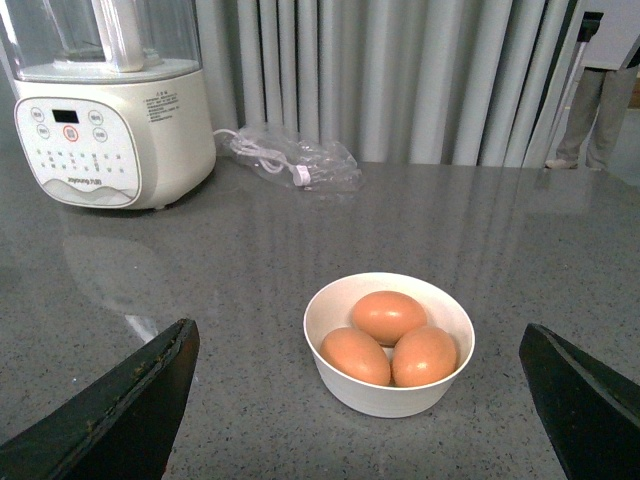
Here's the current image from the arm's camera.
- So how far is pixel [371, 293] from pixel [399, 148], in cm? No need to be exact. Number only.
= 47
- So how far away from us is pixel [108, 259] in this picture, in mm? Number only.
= 433
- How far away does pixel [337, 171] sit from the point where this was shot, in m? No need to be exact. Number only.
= 0.61
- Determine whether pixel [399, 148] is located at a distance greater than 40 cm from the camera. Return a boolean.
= true
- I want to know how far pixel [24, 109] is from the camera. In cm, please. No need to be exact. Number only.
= 45
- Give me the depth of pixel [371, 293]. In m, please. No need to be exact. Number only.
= 0.32
